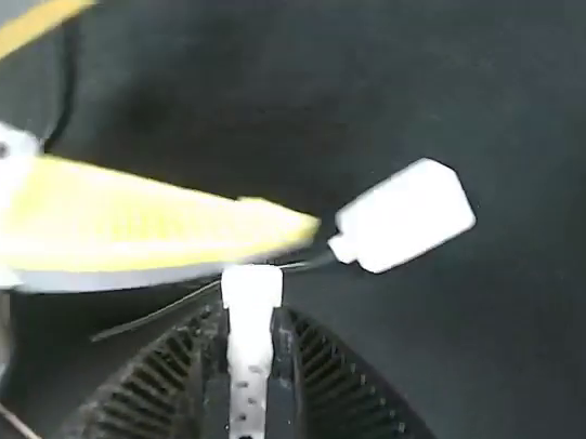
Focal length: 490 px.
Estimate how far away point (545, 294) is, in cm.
24.0
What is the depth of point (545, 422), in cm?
26.4
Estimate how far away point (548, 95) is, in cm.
21.0
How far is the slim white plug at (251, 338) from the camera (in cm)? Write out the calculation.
True size ≈ 4.6 cm
Edge pixels: (251, 265), (251, 438)
Size in the image = 438 - 265 = 173 px
Distance from the camera = focal length · true size / size in the image = 490 · 4.6 / 173 = 13.0 cm
